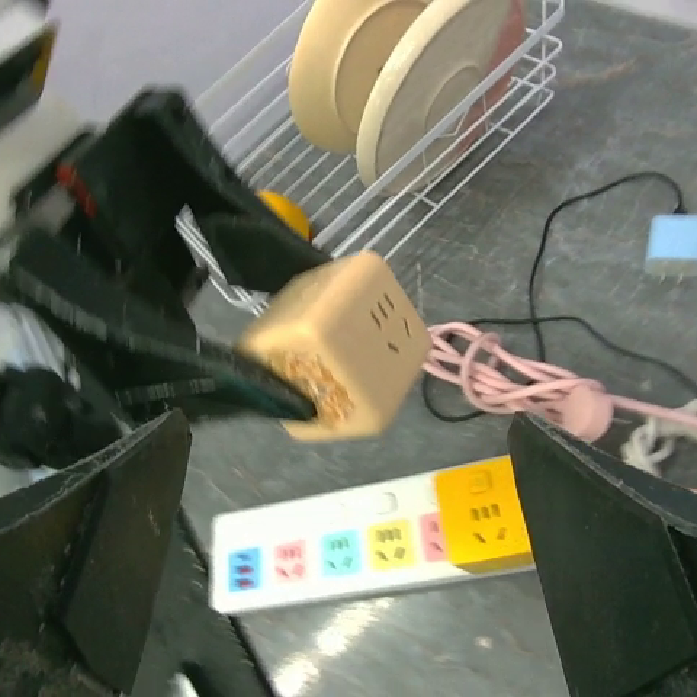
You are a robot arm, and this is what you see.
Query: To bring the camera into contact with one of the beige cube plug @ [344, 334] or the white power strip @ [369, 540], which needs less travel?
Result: the beige cube plug
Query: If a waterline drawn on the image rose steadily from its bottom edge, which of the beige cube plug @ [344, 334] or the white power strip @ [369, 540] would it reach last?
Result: the beige cube plug
